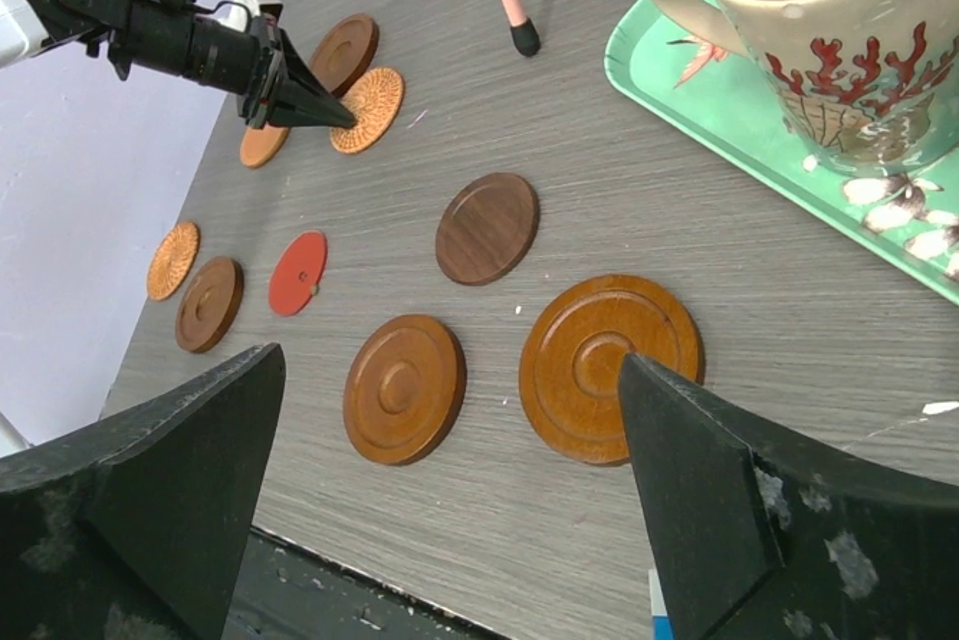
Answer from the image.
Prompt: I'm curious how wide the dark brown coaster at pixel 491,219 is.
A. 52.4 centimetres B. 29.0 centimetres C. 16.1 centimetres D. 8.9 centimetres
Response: D

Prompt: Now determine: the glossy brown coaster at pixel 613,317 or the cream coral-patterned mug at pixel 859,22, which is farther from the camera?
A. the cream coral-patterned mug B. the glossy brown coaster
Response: B

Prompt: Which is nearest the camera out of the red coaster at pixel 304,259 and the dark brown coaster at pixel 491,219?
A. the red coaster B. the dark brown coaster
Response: B

